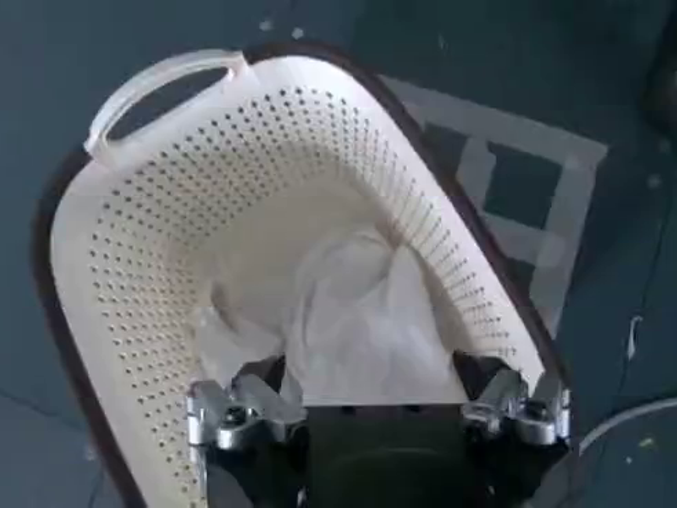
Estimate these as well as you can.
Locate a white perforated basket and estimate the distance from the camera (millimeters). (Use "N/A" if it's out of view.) (174, 235), 457mm
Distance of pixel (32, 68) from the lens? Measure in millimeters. 607
